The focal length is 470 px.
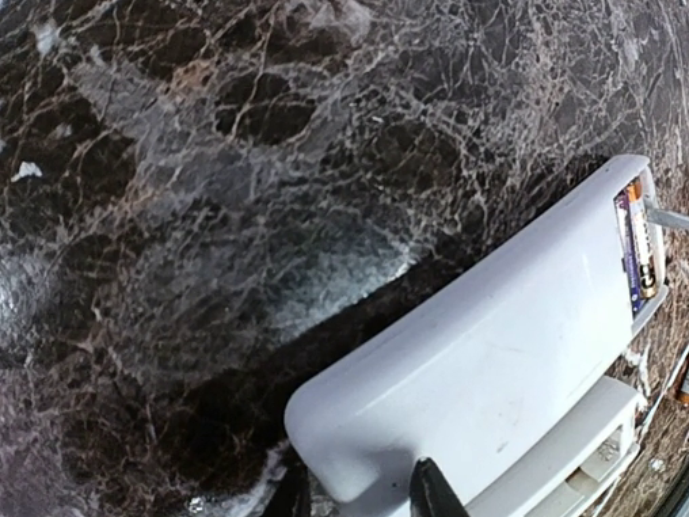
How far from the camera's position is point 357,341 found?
0.344 feet

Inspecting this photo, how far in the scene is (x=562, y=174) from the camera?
12.4 centimetres

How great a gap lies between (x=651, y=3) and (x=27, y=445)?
24.1 centimetres

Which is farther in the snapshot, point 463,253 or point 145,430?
point 463,253

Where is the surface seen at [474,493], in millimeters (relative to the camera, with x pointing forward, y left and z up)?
(106, -33, -61)

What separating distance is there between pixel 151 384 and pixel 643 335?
0.576 feet

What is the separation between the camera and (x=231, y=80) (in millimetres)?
84

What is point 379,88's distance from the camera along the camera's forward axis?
0.317ft

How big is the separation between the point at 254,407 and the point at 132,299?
35 mm

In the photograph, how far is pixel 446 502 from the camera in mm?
74

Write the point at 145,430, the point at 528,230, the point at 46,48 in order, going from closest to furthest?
the point at 46,48, the point at 145,430, the point at 528,230

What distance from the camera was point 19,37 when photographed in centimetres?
6.5

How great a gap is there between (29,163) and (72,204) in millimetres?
12

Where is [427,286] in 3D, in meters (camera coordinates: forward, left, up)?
(0.110, -0.020, -0.007)

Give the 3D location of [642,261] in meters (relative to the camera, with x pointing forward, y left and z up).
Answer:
(0.126, -0.094, -0.002)

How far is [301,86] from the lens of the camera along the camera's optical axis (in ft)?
0.294

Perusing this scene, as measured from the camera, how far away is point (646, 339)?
0.530ft

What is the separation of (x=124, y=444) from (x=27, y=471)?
0.97 inches

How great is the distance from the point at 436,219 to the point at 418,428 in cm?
4.8

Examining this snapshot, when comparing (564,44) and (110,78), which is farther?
(564,44)

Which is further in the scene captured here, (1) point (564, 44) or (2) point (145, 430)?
(1) point (564, 44)

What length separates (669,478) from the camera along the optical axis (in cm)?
21.1

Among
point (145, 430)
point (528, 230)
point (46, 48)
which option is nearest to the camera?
point (46, 48)
